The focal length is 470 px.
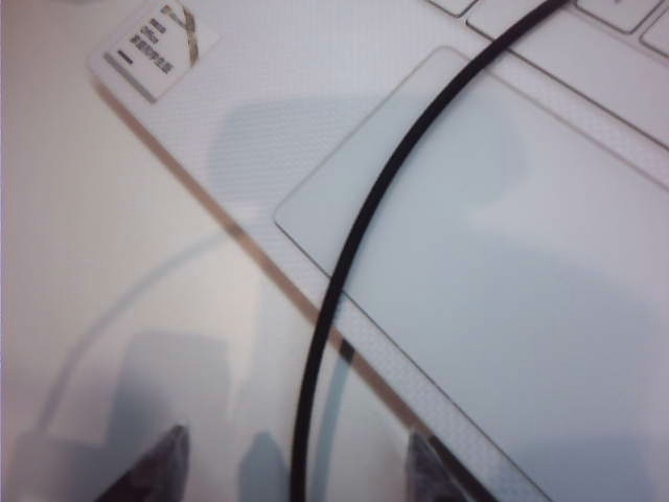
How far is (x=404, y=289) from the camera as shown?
0.115m

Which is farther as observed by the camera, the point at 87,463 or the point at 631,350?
the point at 87,463

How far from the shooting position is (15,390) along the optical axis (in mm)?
139

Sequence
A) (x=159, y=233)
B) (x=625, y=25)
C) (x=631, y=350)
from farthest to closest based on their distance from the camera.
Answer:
(x=159, y=233) → (x=625, y=25) → (x=631, y=350)

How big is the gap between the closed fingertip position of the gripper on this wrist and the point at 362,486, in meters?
0.027

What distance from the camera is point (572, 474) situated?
96 millimetres

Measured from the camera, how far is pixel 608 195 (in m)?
0.110

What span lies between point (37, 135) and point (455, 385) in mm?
160

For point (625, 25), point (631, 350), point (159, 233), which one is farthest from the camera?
point (159, 233)

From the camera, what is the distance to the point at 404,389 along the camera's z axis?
4.24 inches

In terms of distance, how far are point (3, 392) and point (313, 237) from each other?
10.3 cm

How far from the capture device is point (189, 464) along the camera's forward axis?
0.397ft

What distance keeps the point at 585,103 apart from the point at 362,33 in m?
0.064

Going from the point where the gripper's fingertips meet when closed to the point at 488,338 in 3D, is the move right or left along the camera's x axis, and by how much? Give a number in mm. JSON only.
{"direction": "right", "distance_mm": 42}

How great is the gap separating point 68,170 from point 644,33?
6.82 inches

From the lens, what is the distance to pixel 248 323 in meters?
0.128

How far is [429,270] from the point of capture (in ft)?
0.378

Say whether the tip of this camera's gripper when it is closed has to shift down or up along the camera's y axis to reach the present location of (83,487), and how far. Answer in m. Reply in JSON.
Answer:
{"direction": "down", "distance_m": 0.026}

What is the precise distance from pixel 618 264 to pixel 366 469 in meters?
0.073

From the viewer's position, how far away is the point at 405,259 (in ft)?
0.385

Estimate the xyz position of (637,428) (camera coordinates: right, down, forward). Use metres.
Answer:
(0.060, 0.036, 0.096)

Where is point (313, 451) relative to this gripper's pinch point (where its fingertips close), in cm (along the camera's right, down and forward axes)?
(0.2, 1.1, 1.9)

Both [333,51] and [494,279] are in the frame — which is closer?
[494,279]

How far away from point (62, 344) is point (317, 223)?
8.4 cm

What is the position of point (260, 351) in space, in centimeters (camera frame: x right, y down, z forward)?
(-2.1, 2.7, 12.5)

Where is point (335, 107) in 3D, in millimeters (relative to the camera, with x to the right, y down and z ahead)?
(-2, -40, 134)

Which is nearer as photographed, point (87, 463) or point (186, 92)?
point (87, 463)
